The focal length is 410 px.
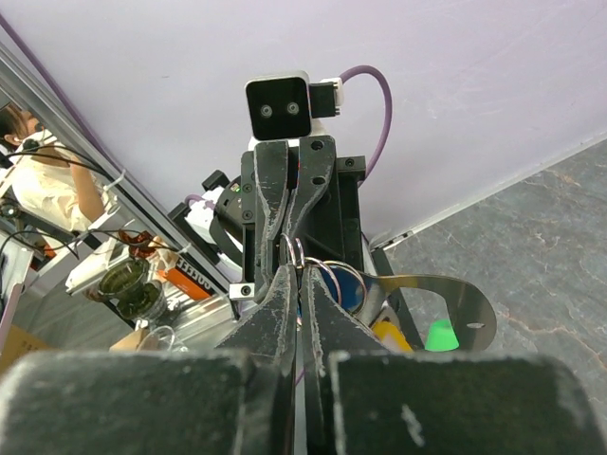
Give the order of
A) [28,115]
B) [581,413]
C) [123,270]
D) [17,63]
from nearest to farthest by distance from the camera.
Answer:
[581,413], [17,63], [28,115], [123,270]

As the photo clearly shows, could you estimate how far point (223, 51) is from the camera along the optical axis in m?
0.591

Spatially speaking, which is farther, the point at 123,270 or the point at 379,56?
the point at 123,270

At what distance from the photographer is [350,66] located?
0.626m

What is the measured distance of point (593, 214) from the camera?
1.955 ft

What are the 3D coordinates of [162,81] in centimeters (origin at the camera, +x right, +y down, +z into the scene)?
(-21.0, -21.7, 60.8)

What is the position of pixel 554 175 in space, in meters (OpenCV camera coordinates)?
(0.421, -0.087, 0.680)

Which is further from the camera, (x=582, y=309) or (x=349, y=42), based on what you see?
(x=349, y=42)

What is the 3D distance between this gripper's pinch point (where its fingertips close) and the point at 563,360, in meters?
0.482

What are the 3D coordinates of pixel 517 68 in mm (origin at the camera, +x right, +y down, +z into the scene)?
(347, -258, 656)

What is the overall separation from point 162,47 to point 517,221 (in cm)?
60.3

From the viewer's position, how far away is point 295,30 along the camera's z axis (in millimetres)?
587

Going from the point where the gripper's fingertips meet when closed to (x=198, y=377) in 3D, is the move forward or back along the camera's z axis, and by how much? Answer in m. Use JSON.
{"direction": "back", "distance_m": 0.116}

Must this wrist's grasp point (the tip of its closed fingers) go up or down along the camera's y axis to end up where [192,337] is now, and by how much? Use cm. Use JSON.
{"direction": "down", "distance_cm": 21.4}

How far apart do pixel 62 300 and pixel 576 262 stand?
11.782 ft

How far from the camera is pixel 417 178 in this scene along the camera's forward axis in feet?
2.504

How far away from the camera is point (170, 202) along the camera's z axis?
73.6cm

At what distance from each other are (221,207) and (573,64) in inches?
25.68

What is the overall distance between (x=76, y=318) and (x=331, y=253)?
3225mm

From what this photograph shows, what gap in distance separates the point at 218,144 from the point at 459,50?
1.342 feet

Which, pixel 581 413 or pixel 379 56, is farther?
pixel 379 56

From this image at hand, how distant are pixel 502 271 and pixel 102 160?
0.639m

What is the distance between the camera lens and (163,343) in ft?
2.686

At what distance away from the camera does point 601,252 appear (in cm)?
55.2

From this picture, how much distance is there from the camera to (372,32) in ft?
1.969

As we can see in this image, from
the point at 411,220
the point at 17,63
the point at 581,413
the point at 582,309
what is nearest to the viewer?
the point at 581,413

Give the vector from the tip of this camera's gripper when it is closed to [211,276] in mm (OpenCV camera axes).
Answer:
(-182, 79, 661)
